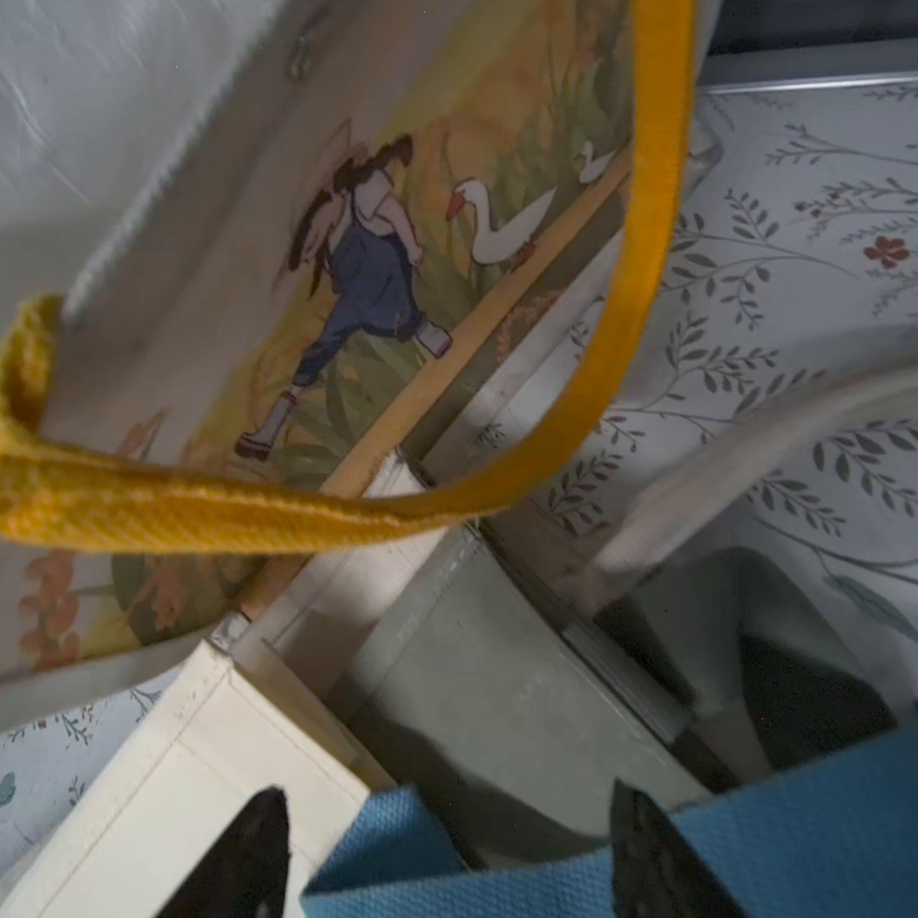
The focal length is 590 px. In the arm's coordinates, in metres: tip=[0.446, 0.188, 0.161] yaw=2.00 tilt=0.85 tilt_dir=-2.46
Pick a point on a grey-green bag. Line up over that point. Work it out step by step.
Grey-green bag: at (485, 698)
Where the gripper would land: (538, 774)
Offset right in the picture ≈ -0.016 m
Offset up in the picture ≈ 0.020 m
Picture right, in the arm's axes = (cos(yaw), sin(yaw)) = (cos(2.00), sin(2.00)) = (-0.416, 0.909)
Picture up, in the arm's axes = (-sin(yaw), cos(yaw)) = (-0.909, -0.416)
Move = offset right × picture right + offset up × picture up = -0.016 × (-0.416, 0.909) + 0.020 × (-0.909, -0.416) = (-0.012, -0.023) m
Target = tip + move = (0.446, 0.188) + (-0.012, -0.023) = (0.434, 0.165) m
Distance to move = √((-0.012)² + (-0.023)²) = 0.026 m
Lined up before moving (within 0.02 m)? 0.026 ≥ 0.02, so no
